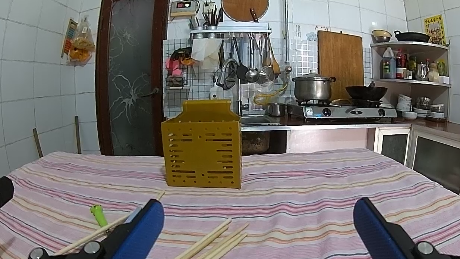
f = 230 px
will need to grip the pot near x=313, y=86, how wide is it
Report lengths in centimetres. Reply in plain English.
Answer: The pot near x=313, y=86: about 23 centimeters.
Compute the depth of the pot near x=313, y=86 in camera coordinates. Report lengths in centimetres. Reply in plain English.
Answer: 137 centimeters from the camera.
